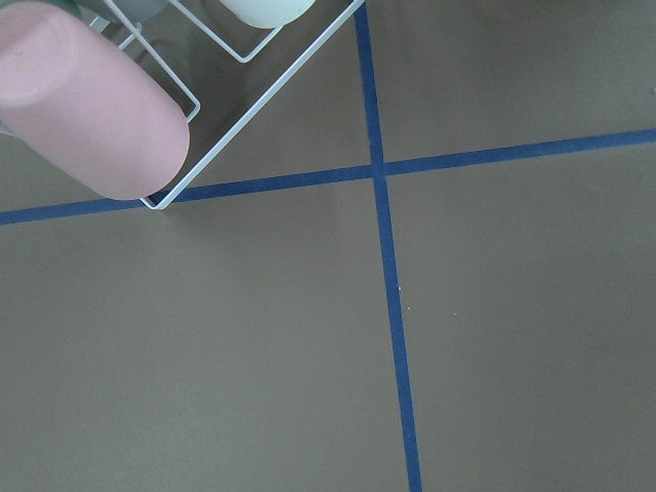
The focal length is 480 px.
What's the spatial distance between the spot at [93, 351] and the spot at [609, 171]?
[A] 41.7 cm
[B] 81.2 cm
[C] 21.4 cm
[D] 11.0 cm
[A] 41.7 cm

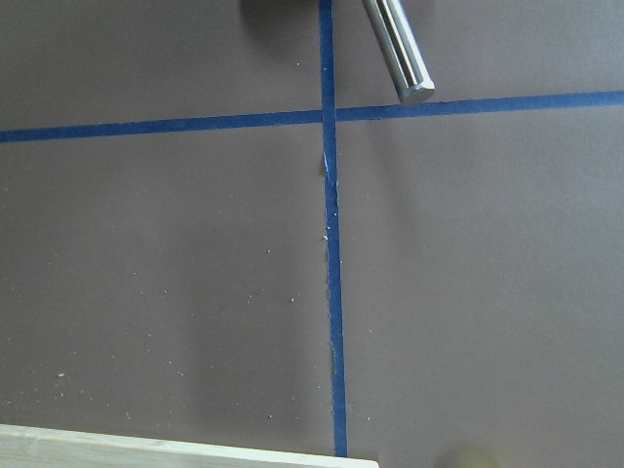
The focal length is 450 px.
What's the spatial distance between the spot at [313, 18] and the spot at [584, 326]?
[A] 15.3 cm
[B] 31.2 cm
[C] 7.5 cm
[B] 31.2 cm

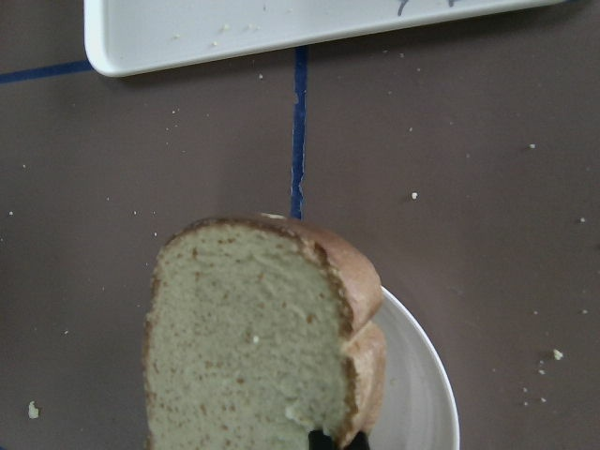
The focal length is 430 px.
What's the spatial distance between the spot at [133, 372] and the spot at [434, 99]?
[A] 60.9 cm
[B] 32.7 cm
[B] 32.7 cm

